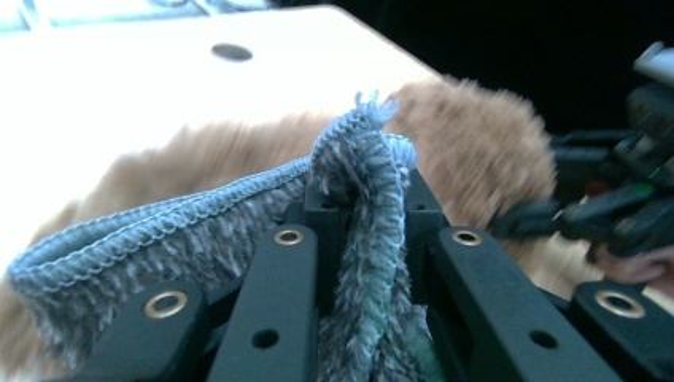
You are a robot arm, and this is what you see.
Seen from the camera, the cloth at pixel (361,183) lies at a depth of 8.7 centimetres.
Looking through the camera, the plush toy at pixel (493,152) is about 20.0 centimetres away.
The photo places the point at (398,354) at a depth of 7.6 centimetres.
Between the point at (75,46) and the point at (67,144), the one that comes first in depth is the point at (67,144).
In the comparison between the point at (154,271) and the point at (118,72), the closer to the camera is the point at (154,271).
